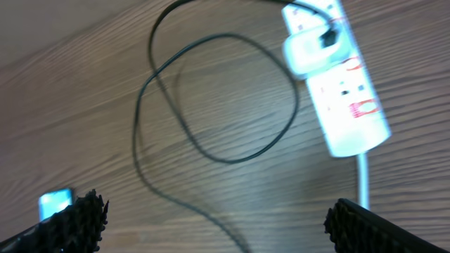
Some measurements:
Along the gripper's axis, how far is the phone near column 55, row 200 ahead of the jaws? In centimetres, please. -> 24.1 cm
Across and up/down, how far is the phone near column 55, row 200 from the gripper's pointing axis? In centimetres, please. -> 30.5 cm to the left, 22.2 cm down
